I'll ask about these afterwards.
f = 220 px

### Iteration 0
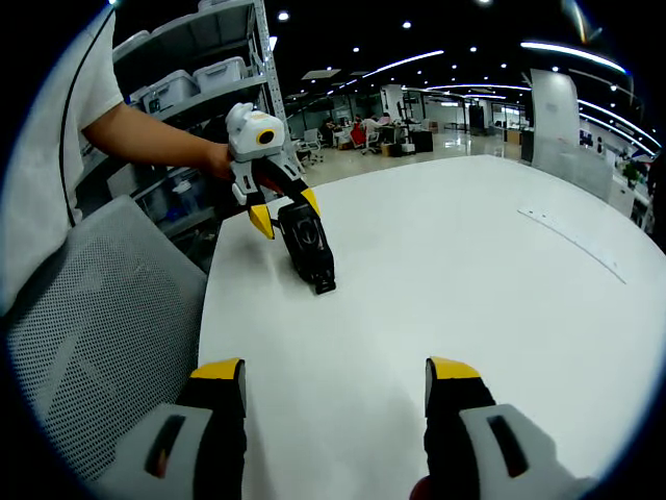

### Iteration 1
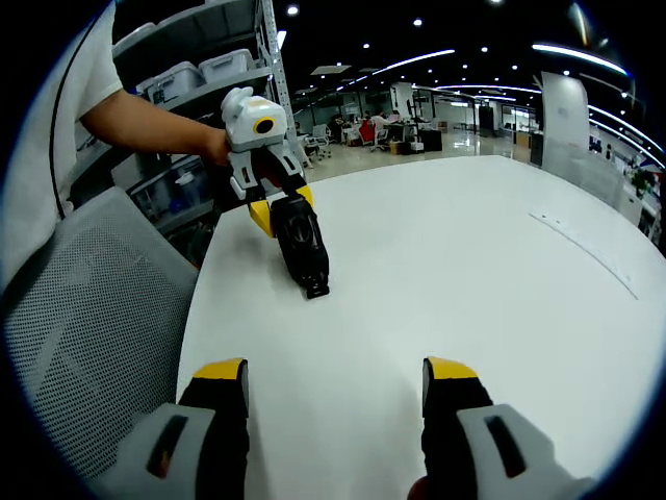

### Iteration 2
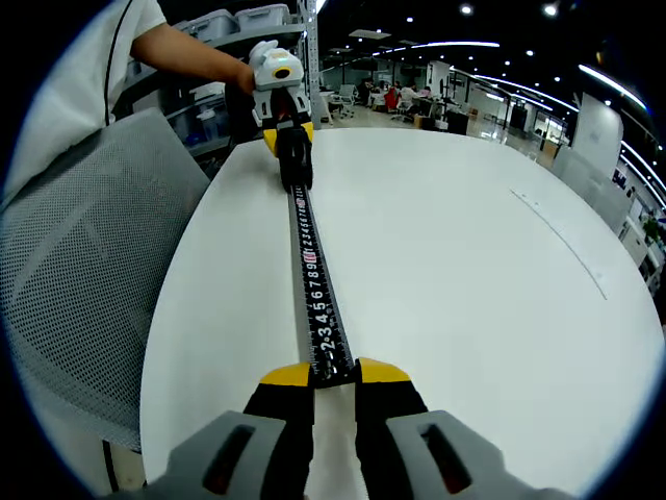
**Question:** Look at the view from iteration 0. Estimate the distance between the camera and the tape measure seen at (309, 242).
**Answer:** 237 mm

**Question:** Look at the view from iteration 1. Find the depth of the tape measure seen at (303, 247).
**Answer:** 212 mm

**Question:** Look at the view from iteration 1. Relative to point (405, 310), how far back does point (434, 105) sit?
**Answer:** 4280 mm

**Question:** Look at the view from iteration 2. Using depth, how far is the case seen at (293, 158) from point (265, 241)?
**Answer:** 122 mm

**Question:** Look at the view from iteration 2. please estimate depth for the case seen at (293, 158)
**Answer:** 264 mm

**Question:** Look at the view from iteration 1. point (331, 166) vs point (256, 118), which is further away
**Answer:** point (331, 166)

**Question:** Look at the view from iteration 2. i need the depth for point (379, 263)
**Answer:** 193 mm

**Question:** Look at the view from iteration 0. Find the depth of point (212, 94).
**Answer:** 635 mm

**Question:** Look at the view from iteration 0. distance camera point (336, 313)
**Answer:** 217 mm

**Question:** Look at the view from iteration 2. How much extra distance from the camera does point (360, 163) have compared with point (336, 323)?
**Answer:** 225 mm

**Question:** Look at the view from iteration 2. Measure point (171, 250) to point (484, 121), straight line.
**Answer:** 6397 mm

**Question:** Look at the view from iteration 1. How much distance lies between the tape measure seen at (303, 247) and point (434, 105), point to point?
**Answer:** 6477 mm

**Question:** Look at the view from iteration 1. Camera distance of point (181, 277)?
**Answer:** 266 mm

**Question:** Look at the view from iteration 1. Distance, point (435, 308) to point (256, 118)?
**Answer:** 280 mm

